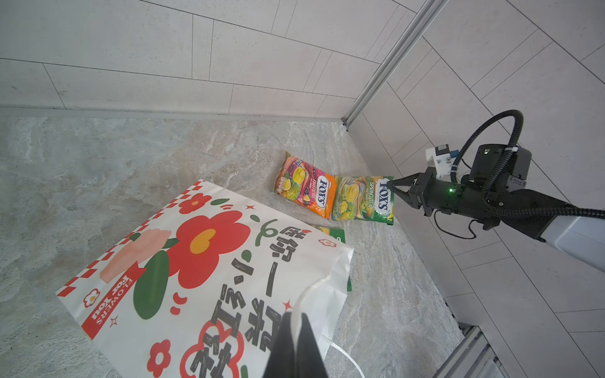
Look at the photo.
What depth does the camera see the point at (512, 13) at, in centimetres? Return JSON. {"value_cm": 45.5}
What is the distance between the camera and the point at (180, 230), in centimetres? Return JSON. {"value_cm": 25.6}
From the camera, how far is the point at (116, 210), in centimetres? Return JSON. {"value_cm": 36.6}
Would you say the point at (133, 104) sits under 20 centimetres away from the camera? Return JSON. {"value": false}
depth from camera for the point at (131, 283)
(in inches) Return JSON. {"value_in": 8.5}
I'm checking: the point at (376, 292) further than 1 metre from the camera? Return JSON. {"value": false}
